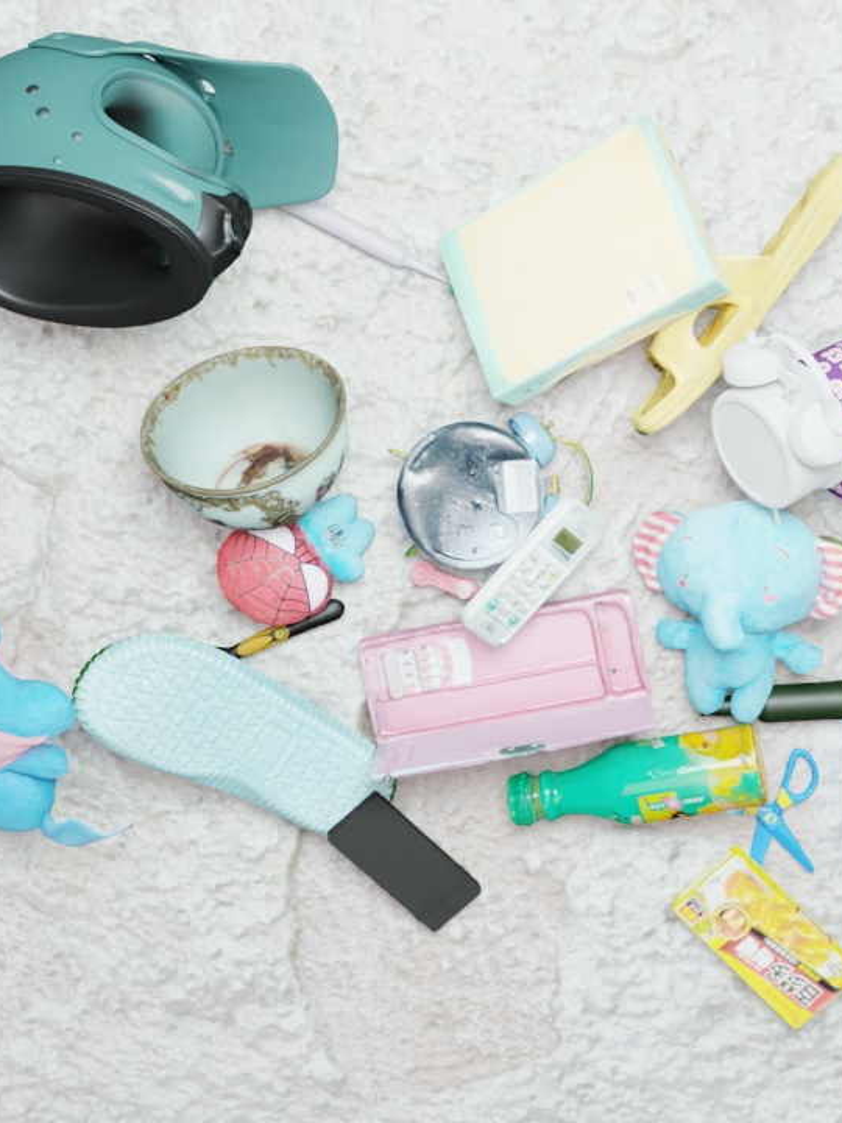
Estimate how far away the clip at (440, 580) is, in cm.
117.7
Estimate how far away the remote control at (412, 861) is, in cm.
119.4
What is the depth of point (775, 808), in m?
1.196
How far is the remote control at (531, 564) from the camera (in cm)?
112.3
